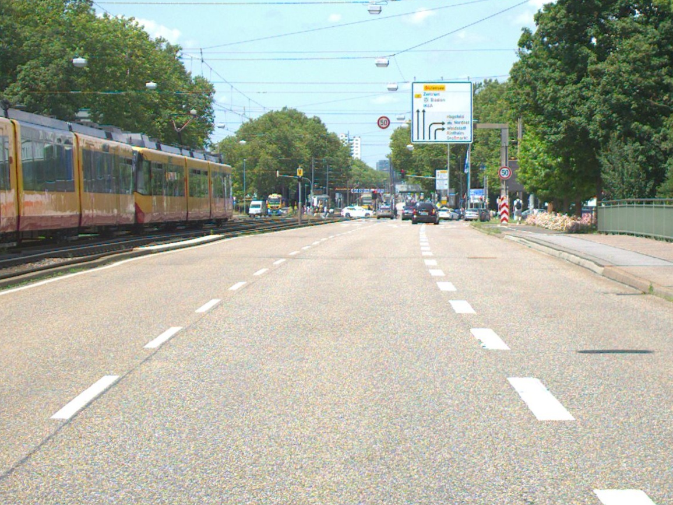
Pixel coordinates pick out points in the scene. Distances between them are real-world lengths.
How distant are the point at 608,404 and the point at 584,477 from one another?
3663mm

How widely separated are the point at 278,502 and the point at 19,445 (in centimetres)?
254

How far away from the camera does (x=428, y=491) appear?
394 inches

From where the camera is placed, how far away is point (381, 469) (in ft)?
35.4

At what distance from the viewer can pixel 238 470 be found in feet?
35.3

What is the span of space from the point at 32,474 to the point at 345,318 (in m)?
13.0

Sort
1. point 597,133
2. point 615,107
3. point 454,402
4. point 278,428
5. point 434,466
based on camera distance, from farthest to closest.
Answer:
point 597,133, point 615,107, point 454,402, point 278,428, point 434,466

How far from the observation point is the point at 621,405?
14.1 metres

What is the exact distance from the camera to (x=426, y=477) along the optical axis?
1055 cm

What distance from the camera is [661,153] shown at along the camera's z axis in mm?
72673

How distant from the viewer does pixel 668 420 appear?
1330 centimetres

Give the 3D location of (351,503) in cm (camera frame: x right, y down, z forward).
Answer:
(7, 120, 965)

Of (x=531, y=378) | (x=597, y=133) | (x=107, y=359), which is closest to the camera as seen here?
(x=531, y=378)

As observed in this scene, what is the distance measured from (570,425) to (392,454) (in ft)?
6.10

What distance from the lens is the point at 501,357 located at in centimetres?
1794

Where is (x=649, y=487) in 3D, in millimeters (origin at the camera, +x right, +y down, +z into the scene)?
(1596, 1190, 10178)

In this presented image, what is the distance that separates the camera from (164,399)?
46.9ft

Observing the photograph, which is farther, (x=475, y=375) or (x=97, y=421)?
(x=475, y=375)

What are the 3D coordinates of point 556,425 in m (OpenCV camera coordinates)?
(1.42, 1.11, 12.87)

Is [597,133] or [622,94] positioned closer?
[622,94]

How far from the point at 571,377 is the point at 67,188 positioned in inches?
1583

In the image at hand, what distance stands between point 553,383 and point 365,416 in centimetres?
269

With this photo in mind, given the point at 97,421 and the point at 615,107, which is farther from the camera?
the point at 615,107
